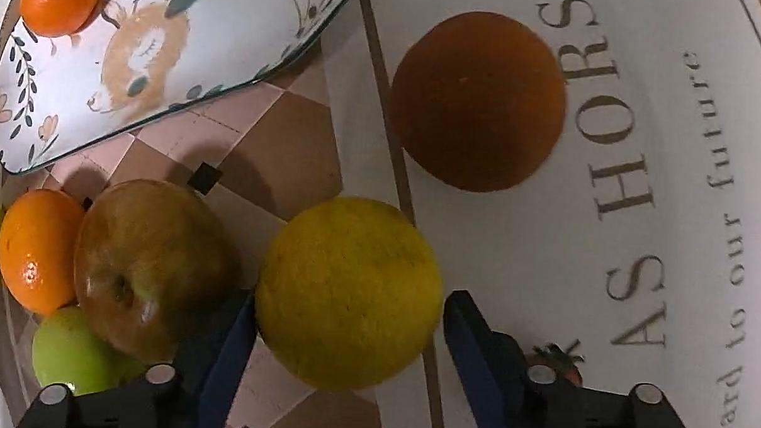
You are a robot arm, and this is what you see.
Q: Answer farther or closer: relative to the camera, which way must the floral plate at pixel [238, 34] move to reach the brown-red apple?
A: closer
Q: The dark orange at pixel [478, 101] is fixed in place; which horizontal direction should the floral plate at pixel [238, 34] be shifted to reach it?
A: right
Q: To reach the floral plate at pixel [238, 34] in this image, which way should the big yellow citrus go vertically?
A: up
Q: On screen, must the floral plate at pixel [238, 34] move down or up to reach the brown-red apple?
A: down
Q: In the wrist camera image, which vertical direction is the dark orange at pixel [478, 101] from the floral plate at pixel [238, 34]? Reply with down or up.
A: down
